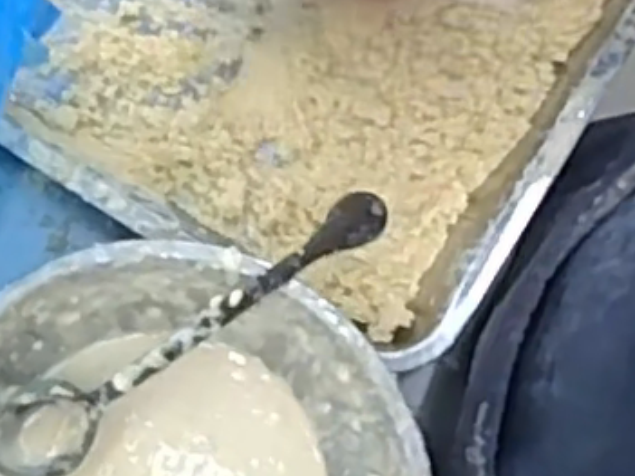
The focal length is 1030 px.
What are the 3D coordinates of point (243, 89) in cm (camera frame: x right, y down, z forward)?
(-4.0, -7.7, 53.2)

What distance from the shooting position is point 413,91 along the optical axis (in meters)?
0.54

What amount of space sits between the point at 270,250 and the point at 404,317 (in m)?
0.07

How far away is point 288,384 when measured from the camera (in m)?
0.51

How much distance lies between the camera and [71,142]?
51.6 centimetres

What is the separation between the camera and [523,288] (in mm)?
435

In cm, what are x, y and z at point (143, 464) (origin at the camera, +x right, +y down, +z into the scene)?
(-8.5, 10.9, 49.4)

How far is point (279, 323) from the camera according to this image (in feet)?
1.57

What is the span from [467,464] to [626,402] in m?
0.09

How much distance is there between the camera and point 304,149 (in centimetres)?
52.9

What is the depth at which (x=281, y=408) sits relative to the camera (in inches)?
20.03

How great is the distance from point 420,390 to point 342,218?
0.09 meters

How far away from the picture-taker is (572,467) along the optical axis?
1.230 feet

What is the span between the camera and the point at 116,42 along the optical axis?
0.53 meters

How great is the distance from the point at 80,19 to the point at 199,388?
0.21m

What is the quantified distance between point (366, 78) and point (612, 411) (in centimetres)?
24.2

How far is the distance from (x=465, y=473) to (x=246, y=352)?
0.13 meters

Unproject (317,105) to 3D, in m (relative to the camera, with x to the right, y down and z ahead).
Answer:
(-0.001, -0.069, 0.536)
